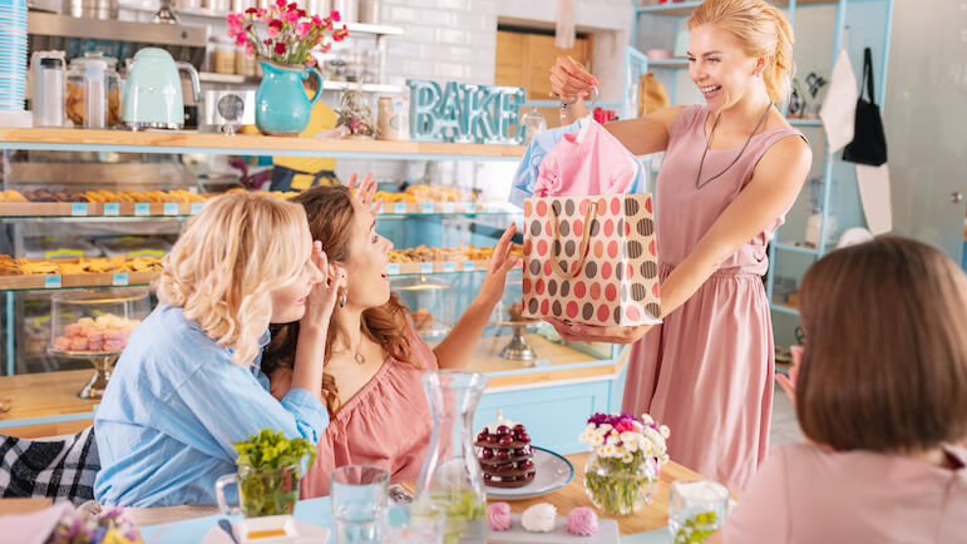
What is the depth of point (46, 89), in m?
2.791
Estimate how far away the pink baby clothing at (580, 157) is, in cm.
225.4
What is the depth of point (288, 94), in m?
3.055
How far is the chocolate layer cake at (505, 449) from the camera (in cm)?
167.8
